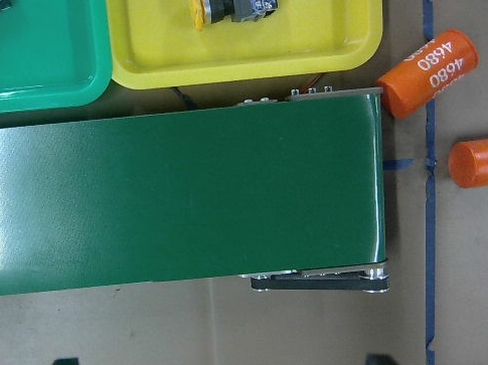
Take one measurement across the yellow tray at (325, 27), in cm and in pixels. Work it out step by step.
True span ≈ 25.3 cm
Opposite edges: (110, 22), (381, 22)
Span in the image = 381 - 110 = 271 px
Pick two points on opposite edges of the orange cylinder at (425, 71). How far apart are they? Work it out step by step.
True span ≈ 4.4 cm
Opposite edges: (413, 53), (440, 91)
Span in the image = √((440 - 413)² + (91 - 53)²) = 47 px
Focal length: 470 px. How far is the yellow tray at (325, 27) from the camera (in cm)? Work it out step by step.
Distance from the camera = focal length · true span / span in the image = 470 · 25.3 / 271 = 43.9 cm
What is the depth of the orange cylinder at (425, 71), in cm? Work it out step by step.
Distance from the camera = focal length · true span / span in the image = 470 · 4.4 / 47 = 44.0 cm
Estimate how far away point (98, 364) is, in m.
0.506
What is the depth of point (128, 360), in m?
0.505
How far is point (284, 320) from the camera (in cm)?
49.9
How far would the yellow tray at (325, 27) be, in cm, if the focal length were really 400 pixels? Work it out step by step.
Distance from the camera = focal length · true span / span in the image = 400 · 25.3 / 271 = 37.3 cm
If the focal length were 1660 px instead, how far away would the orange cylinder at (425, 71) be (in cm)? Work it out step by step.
Distance from the camera = focal length · true span / span in the image = 1660 · 4.4 / 47 = 155.4 cm
